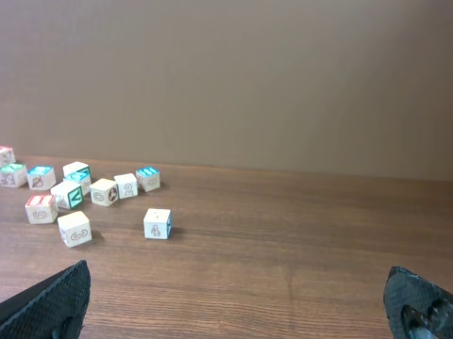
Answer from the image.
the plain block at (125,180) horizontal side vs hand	left
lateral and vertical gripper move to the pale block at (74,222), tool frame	left 20.8 centimetres, down 15.0 centimetres
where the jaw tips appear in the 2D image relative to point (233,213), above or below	below
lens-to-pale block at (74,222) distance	38.3 centimetres
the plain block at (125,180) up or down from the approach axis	down
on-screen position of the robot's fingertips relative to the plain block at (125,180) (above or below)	below
